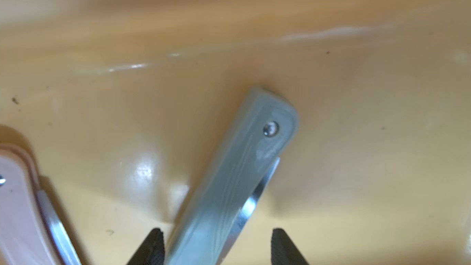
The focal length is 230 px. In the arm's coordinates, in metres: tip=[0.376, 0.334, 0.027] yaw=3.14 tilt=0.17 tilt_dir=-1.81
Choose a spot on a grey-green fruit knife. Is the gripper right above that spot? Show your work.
Grey-green fruit knife: pixel (218, 196)
Spot straight below the gripper: (215, 236)
Offset right in the picture ≈ 0.002 m
Offset up in the picture ≈ 0.018 m
Picture right, in the arm's axes = (cos(yaw), sin(yaw)) = (cos(3.14), sin(3.14)) = (-1.000, 0.002)
Picture up, in the arm's axes = (-sin(yaw), cos(yaw)) = (-0.002, -1.000)
Move = offset right × picture right + offset up × picture up = 0.002 × (-1.000, 0.002) + 0.018 × (-0.002, -1.000) = (-0.002, -0.018) m
Goal = tip + move = (0.376, 0.334) + (-0.002, -0.018) = (0.374, 0.316) m
Length of the move = √((-0.002)² + (-0.018)²) = 0.018 m
Lined up (within 0.02 m)? 0.018 < 0.02, so yes
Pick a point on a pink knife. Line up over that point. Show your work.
Pink knife: pixel (12, 225)
Spot straight below the gripper: (215, 236)
Offset right in the picture ≈ -0.085 m
Offset up in the picture ≈ 0.005 m
Picture right, in the arm's axes = (cos(yaw), sin(yaw)) = (cos(3.14), sin(3.14)) = (-1.000, 0.002)
Picture up, in the arm's axes = (-sin(yaw), cos(yaw)) = (-0.002, -1.000)
Move = offset right × picture right + offset up × picture up = -0.085 × (-1.000, 0.002) + 0.005 × (-0.002, -1.000) = (0.085, -0.005) m
Goal = tip + move = (0.376, 0.334) + (0.085, -0.005) = (0.461, 0.329) m
Length of the move = √(0.085² + (-0.005)²) = 0.085 m
Lined up already (within 0.02 m)? 0.085 ≥ 0.02, so no
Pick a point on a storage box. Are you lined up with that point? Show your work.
Storage box: pixel (379, 81)
Spot straight below the gripper: (215, 236)
Offset right in the picture ≈ 0.066 m
Offset up in the picture ≈ 0.059 m
Picture right, in the arm's axes = (cos(yaw), sin(yaw)) = (cos(3.14), sin(3.14)) = (-1.000, 0.002)
Picture up, in the arm's axes = (-sin(yaw), cos(yaw)) = (-0.002, -1.000)
Move = offset right × picture right + offset up × picture up = 0.066 × (-1.000, 0.002) + 0.059 × (-0.002, -1.000) = (-0.066, -0.059) m
Goal = tip + move = (0.376, 0.334) + (-0.066, -0.059) = (0.310, 0.275) m
Length of the move = √((-0.066)² + (-0.059)²) = 0.089 m
Lined up (within 0.02 m)? 0.089 ≥ 0.02, so no
